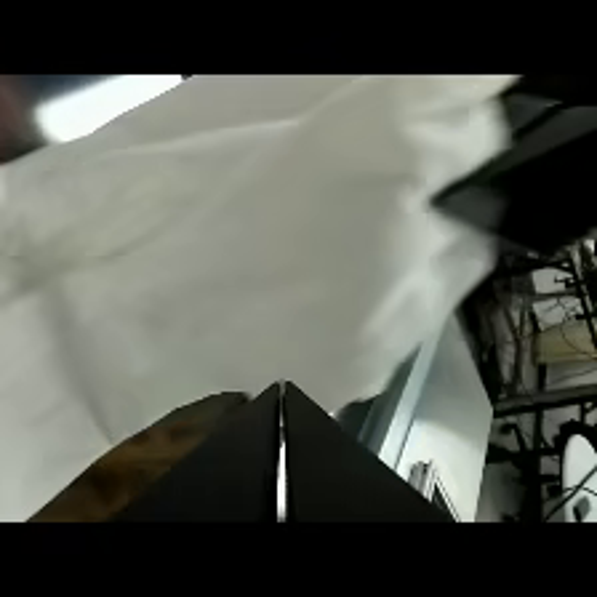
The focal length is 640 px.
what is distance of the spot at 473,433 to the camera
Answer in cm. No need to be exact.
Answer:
That's 111 centimetres.
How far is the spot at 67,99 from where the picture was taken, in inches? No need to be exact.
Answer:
About 19 inches from the camera.
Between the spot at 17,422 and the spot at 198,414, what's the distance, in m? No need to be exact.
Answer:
Close to 0.18 metres.
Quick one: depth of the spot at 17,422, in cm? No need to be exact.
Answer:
40 centimetres or so.
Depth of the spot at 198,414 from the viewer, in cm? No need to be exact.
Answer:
That's 56 centimetres.
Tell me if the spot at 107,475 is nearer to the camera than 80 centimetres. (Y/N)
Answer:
Y.
